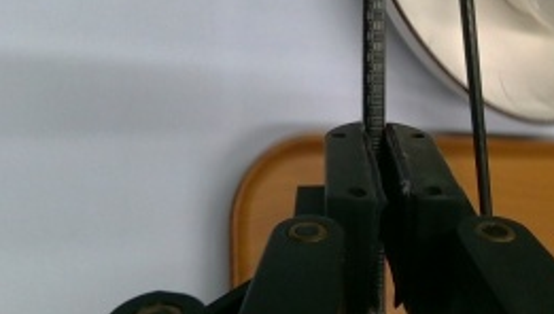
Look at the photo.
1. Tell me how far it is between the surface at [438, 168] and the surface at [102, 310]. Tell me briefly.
About 12.0 centimetres apart.
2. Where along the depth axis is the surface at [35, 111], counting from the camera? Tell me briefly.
15.6 centimetres.
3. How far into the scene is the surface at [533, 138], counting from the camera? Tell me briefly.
Around 22.5 centimetres.
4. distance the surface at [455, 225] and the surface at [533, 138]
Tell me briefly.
Approximately 18.3 centimetres.
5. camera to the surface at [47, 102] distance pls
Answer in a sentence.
I'd say 15.8 centimetres.
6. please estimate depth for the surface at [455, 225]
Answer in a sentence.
I'd estimate 7.7 centimetres.
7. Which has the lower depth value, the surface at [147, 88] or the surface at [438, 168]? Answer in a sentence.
The surface at [438, 168] sits closer.
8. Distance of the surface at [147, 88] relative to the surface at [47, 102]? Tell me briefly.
Around 3.0 centimetres.
